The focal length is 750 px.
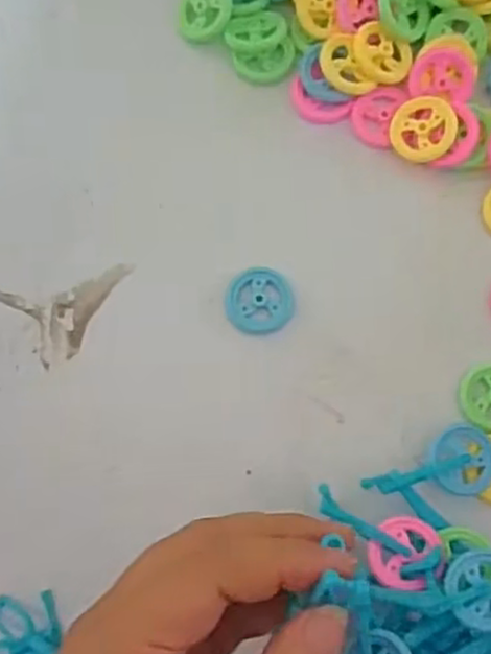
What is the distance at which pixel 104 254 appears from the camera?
350mm

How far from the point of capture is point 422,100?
34.4cm

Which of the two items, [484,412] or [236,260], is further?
[236,260]

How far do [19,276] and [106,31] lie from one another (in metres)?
0.13

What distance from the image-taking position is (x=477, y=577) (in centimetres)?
27.4

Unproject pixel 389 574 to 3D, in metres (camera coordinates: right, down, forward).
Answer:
(0.056, 0.096, 0.287)

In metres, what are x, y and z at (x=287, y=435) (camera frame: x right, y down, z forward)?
(0.019, 0.048, 0.330)

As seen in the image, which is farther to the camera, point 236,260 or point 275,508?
point 236,260

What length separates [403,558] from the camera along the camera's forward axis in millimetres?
288

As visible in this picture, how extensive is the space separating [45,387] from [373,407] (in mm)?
146

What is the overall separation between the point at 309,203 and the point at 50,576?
204 millimetres

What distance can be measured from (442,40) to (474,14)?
0.065 ft

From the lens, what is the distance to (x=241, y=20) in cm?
36.1

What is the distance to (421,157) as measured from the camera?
341 millimetres

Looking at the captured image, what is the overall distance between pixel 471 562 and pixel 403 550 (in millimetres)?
26

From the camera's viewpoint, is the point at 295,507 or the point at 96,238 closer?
the point at 295,507

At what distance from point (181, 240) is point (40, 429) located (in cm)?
10.7

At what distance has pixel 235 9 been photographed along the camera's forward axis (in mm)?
361

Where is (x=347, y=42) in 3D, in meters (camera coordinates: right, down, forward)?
(0.047, -0.131, 0.348)

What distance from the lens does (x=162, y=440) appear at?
0.33 metres

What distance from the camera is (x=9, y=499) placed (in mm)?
323
